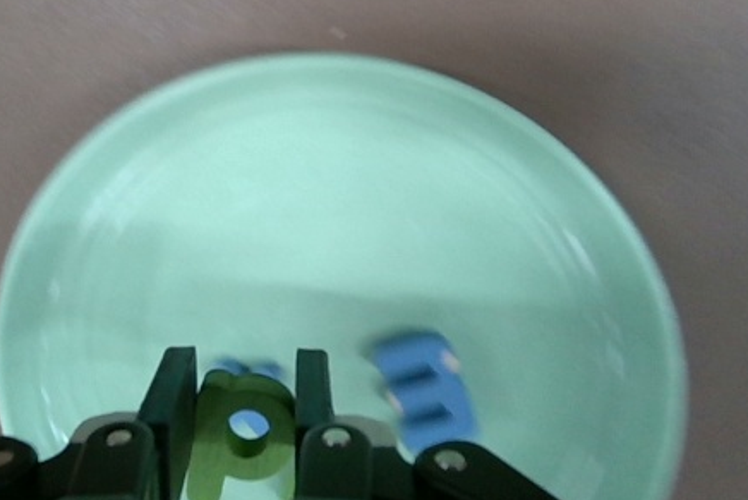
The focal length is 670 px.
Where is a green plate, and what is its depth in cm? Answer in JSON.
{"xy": [273, 205], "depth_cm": 20.5}
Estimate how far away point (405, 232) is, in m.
0.202
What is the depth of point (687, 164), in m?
0.194
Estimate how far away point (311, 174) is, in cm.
20.1
